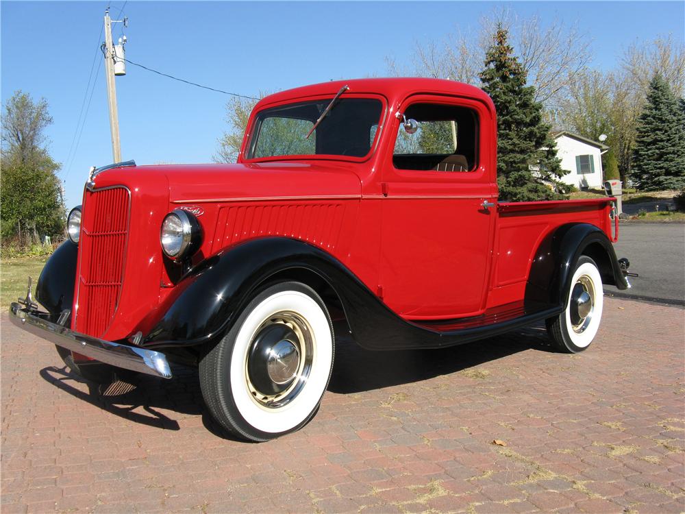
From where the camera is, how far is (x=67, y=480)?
112 inches

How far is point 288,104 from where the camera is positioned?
15.3ft

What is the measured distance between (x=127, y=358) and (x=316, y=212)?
1.41 m

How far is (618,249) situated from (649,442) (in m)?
11.3

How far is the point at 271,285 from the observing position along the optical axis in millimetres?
3213

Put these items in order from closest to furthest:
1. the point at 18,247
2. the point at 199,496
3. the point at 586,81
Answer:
the point at 199,496 < the point at 18,247 < the point at 586,81

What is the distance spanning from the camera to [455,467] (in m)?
3.00

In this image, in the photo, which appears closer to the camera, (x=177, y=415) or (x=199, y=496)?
(x=199, y=496)

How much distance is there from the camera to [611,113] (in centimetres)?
4297

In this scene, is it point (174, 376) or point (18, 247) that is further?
point (18, 247)

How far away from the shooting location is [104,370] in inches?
147

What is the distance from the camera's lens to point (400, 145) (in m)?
4.25

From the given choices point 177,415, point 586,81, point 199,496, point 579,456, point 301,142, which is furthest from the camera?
point 586,81

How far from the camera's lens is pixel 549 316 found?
484 centimetres

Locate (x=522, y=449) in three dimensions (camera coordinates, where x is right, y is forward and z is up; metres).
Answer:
(0.95, 3.22, -1.02)

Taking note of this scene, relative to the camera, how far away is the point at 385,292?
404cm

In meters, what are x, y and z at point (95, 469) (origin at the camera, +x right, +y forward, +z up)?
(-1.21, 2.97, -1.04)

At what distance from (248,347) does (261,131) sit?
7.18ft

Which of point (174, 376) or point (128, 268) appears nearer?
point (128, 268)

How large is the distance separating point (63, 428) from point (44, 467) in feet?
1.89

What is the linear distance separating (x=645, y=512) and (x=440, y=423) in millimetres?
1250

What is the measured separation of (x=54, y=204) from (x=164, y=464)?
17497 mm

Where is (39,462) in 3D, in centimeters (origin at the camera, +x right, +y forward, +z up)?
(-154, 308, -104)
